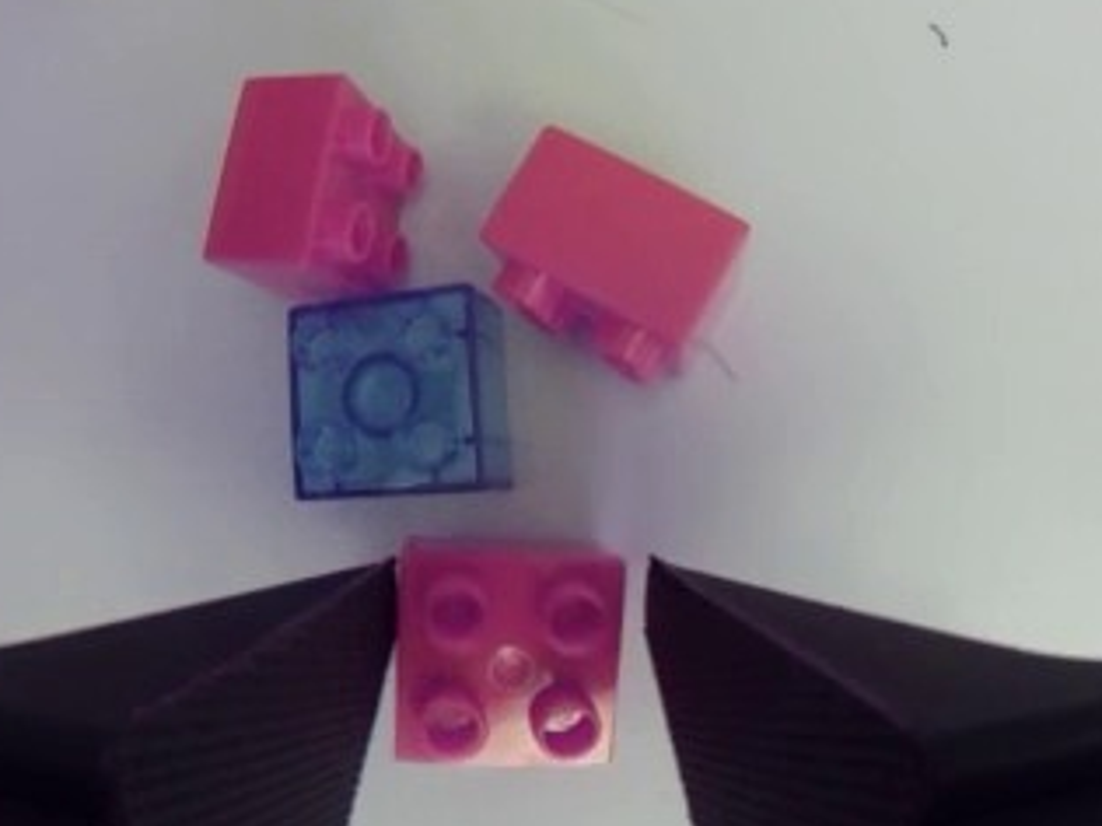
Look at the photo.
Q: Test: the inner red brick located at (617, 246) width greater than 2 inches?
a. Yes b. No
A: b.
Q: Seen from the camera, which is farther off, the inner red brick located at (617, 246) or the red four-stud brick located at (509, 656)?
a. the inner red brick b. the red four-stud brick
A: b.
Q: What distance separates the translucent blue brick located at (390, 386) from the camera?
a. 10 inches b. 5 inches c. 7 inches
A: b.
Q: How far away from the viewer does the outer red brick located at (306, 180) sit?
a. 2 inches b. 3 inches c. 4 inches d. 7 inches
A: c.
